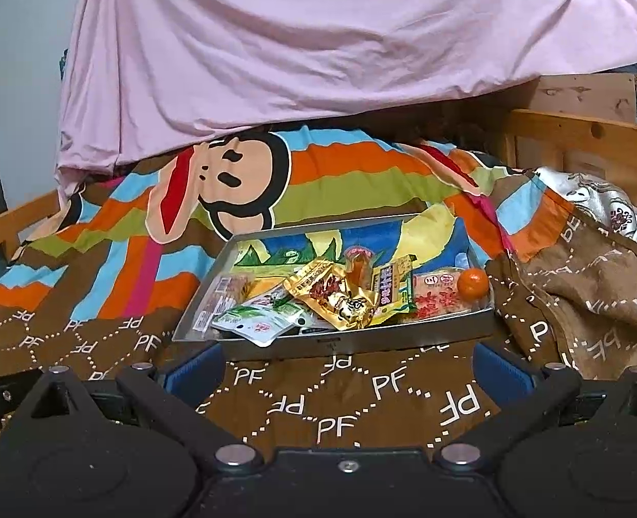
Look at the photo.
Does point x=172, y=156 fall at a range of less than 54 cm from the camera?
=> Nope.
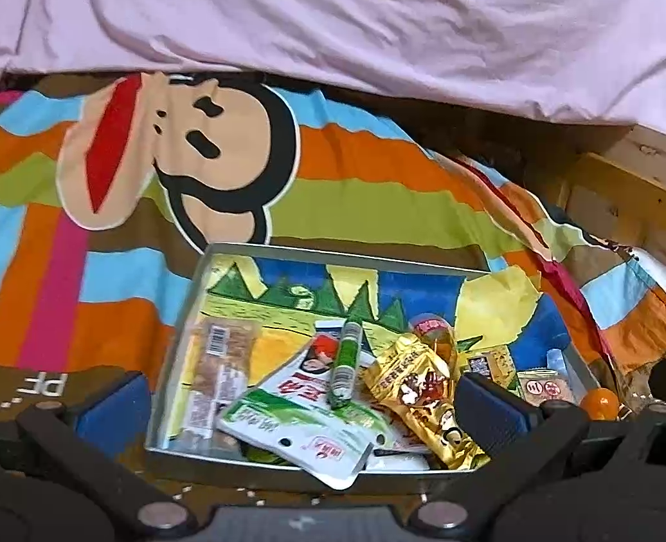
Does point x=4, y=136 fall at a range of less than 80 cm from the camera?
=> Yep.
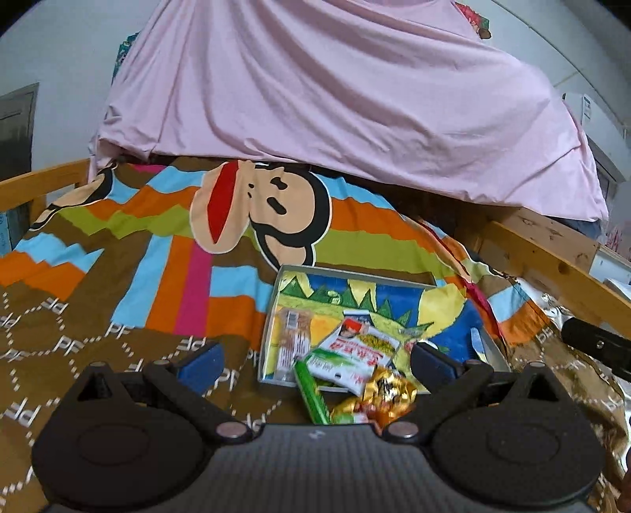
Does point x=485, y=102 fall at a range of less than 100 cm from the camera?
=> Yep.
